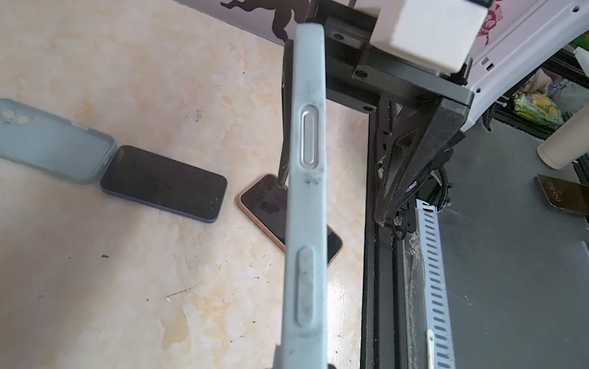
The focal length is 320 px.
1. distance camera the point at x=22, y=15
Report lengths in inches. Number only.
20
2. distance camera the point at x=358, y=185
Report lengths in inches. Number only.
21
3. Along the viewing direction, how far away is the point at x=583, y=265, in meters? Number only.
0.59
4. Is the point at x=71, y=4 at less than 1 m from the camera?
yep
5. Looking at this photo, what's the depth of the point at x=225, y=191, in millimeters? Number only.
440
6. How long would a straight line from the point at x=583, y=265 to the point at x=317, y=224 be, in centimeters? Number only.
75
